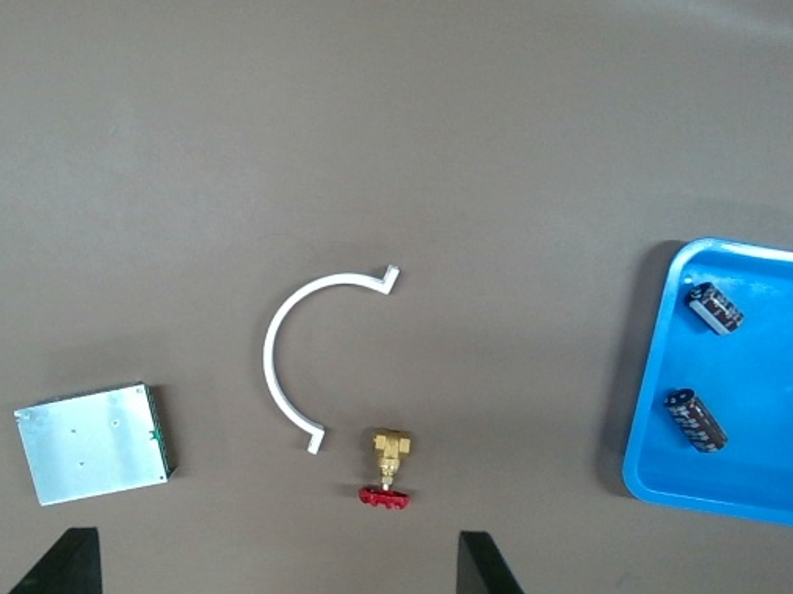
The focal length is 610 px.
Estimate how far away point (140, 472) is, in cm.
58.4
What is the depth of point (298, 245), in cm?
59.8
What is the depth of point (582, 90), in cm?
58.1
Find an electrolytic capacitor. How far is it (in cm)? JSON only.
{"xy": [685, 406], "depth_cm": 58.7}
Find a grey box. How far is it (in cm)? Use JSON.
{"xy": [94, 444], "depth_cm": 58.2}
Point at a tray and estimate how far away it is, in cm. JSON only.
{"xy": [753, 373], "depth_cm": 61.2}
